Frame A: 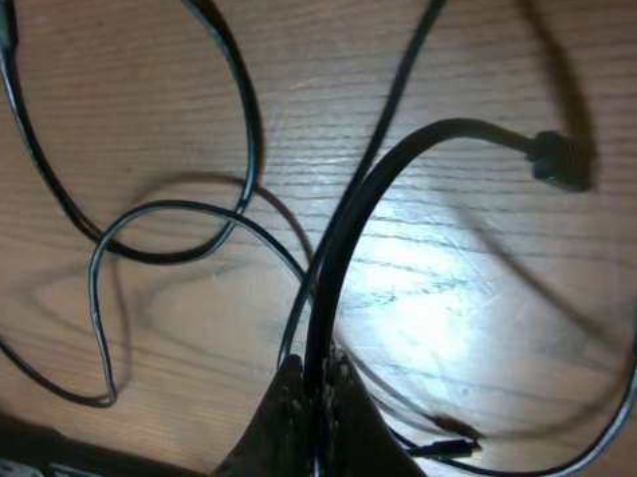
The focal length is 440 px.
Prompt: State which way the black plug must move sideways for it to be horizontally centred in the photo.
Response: left

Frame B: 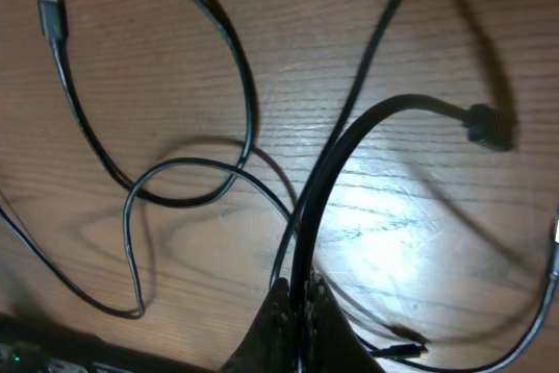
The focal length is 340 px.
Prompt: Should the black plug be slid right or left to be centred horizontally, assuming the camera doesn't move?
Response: left

